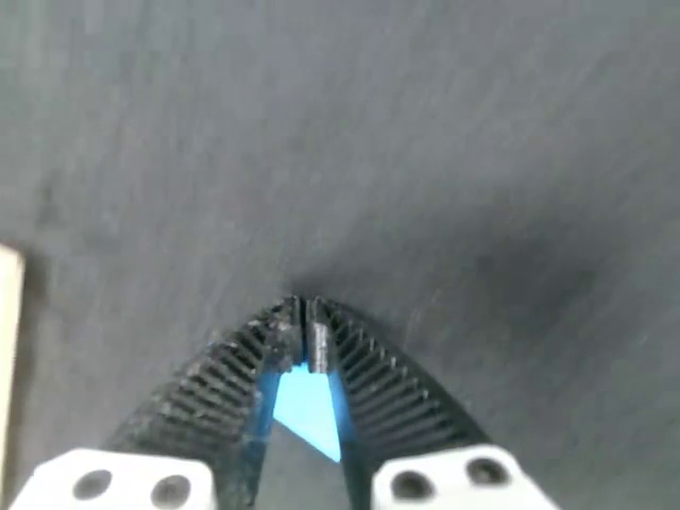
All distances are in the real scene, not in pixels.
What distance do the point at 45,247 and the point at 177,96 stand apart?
0.049 metres

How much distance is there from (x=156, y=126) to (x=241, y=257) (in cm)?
3.3

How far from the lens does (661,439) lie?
13.5 centimetres

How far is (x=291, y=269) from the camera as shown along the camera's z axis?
11.2 centimetres

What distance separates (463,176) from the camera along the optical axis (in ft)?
0.330

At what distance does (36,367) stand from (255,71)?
0.322ft

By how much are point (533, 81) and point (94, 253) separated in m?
0.101

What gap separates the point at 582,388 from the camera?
0.127 m

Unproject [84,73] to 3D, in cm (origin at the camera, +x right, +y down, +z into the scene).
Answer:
(-4.8, -3.3, 9.3)

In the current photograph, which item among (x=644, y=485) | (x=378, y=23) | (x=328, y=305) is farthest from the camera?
(x=644, y=485)

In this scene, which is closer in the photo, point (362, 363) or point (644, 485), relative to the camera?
point (362, 363)

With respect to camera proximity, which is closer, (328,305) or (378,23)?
(378,23)

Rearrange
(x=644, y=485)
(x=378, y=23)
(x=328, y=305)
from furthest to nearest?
(x=644, y=485) → (x=328, y=305) → (x=378, y=23)

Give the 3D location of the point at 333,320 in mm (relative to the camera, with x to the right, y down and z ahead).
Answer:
(0, 17, 113)

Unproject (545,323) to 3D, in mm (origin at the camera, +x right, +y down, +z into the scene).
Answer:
(51, 18, 117)

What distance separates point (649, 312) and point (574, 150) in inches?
1.87

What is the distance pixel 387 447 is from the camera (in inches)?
3.26

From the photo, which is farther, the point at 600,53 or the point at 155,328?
the point at 155,328

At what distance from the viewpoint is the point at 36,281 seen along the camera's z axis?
4.55 inches

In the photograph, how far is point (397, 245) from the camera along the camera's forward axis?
0.357ft

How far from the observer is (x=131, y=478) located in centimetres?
7.3

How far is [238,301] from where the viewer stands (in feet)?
0.383
